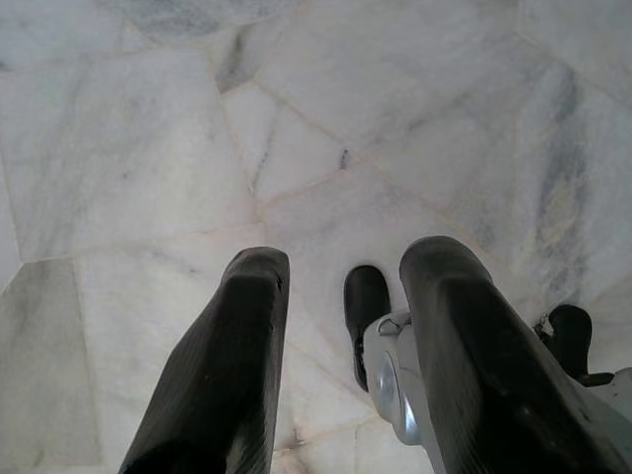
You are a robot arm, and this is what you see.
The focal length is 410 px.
> Pixel (235, 230) — depth in cm? Roughly is fine.
65 centimeters.
> Pixel (1, 136) — depth in cm? Roughly is fine.
67 centimeters.
> Pixel (542, 18) — depth in cm? Roughly is fine.
65 centimeters.
> Pixel (451, 152) — depth in cm? Roughly is fine.
65 centimeters.
> Pixel (586, 40) — depth in cm? Roughly is fine.
65 centimeters.
> Pixel (455, 19) — depth in cm? Roughly is fine.
65 centimeters.
> Taking 95 centimeters as the threshold, is pixel (35, 222) beyond it from the camera? True or false?
false
> Calculate the distance from pixel (586, 40) to pixel (235, 230). Measure in cm. Roughly is fine.
Roughly 64 centimeters in a straight line.
